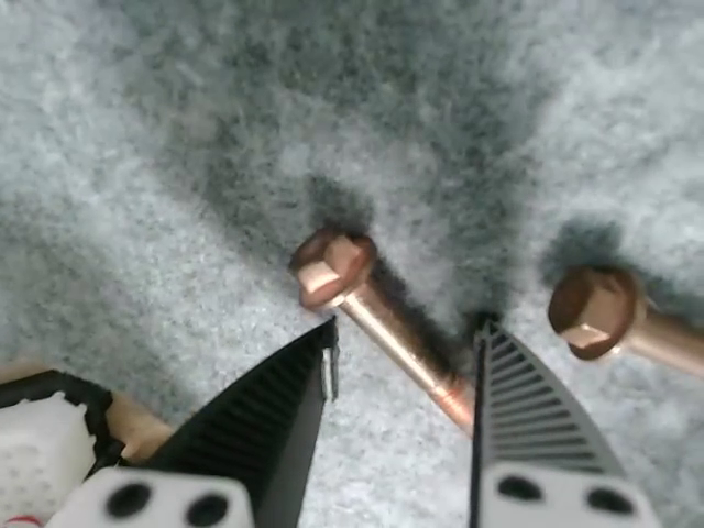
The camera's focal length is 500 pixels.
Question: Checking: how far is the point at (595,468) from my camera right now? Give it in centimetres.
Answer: 8.0 centimetres

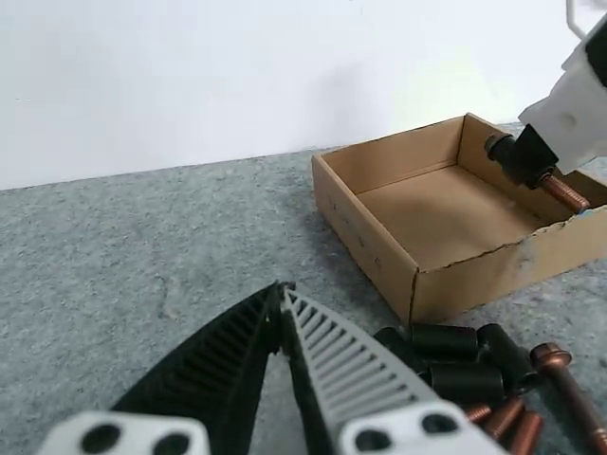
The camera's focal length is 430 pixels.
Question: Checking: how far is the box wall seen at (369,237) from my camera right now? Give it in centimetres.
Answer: 27.4 centimetres

